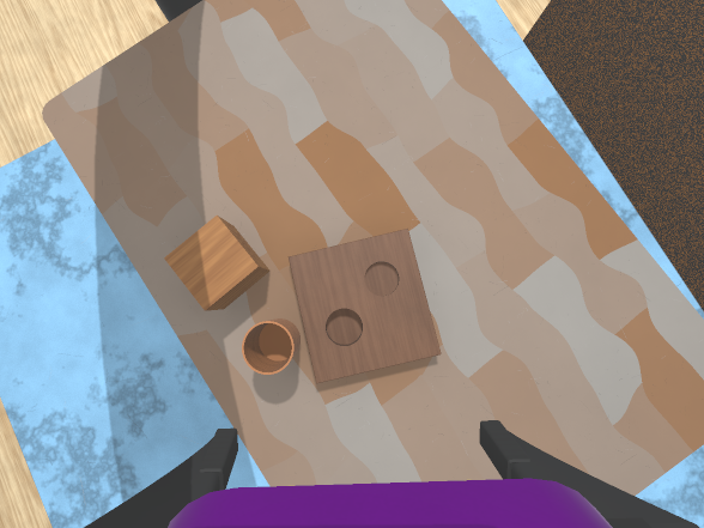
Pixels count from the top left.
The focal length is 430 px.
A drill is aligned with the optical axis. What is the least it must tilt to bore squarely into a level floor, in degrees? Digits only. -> 5
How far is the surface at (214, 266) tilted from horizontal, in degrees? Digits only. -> 0
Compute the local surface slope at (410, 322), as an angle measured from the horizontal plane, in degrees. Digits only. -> 0
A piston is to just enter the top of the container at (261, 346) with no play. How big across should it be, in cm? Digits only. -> 3.3
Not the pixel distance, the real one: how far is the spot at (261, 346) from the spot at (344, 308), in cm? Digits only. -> 7.4
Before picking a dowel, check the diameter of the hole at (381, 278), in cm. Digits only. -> 2.7
